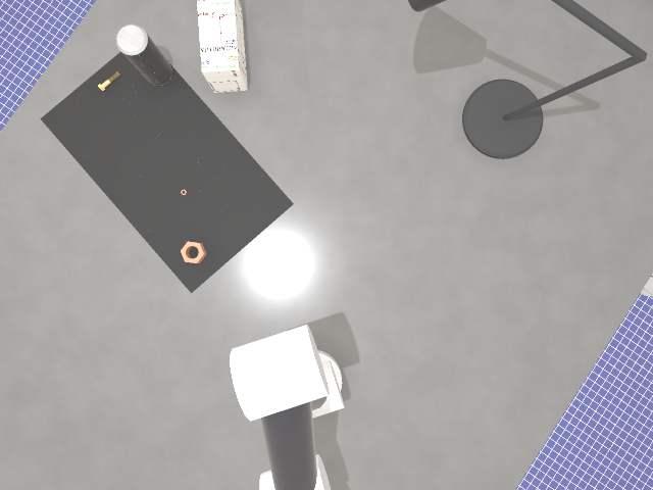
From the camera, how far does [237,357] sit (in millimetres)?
483

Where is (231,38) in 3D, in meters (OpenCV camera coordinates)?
(-0.167, -0.361, 0.788)

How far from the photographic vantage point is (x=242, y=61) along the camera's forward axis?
83.5 centimetres

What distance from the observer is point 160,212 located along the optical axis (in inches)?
34.08

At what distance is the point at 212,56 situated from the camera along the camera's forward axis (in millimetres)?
786

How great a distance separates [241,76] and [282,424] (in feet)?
1.966

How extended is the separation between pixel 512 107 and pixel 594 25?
0.327m

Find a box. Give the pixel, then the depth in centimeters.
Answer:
[222, 45], 78.8 centimeters

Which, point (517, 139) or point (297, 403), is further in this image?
point (517, 139)

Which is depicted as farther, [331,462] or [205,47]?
[331,462]

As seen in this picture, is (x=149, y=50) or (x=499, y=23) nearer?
(x=149, y=50)

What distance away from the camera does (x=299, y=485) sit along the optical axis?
0.591 m

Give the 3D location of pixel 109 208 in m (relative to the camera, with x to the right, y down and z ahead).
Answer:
(-0.416, -0.069, 0.865)

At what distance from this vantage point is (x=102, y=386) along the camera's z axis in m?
0.849

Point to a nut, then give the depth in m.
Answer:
(189, 247), 0.850 m

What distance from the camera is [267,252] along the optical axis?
0.864 m

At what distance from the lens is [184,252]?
84.2 cm

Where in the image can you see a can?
(144, 54)

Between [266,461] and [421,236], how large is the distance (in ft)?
1.694

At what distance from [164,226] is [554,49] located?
83.7 cm
